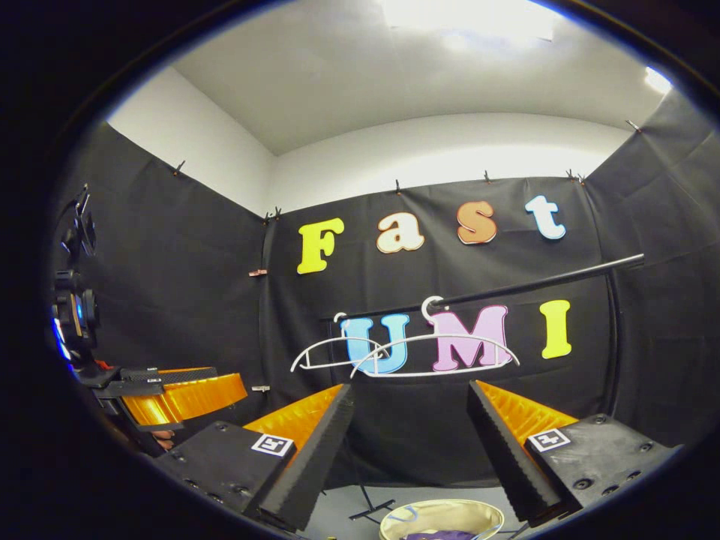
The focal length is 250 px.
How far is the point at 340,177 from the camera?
1.777 m

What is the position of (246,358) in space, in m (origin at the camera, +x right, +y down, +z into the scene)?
(-0.600, 0.489, 1.049)

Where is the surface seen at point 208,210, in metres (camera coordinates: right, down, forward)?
(-0.836, -0.359, 1.074)

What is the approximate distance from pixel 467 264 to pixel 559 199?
727mm

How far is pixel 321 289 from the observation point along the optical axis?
46.53 inches

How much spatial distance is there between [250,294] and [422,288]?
0.894m

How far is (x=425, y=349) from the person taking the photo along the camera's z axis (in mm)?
945

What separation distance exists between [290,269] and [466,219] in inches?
37.79

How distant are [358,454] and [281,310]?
94.1 centimetres

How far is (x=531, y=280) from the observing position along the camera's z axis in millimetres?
865

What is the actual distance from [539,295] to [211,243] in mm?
1599

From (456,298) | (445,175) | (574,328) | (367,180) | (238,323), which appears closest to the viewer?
(456,298)

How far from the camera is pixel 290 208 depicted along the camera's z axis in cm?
147.6

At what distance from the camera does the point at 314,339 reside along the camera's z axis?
1.118 meters

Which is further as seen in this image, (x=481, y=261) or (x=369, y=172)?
(x=369, y=172)

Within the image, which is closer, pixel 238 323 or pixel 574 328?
pixel 574 328

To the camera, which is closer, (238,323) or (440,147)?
(238,323)

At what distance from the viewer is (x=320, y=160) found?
193.6 cm

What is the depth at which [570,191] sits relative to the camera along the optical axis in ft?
2.975

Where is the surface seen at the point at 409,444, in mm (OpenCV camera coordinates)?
(179, 914, 814)

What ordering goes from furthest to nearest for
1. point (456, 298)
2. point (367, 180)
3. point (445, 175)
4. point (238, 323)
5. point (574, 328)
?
point (367, 180)
point (445, 175)
point (238, 323)
point (574, 328)
point (456, 298)

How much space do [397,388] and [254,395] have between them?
2.418 feet

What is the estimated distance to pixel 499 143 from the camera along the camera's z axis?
1461 mm
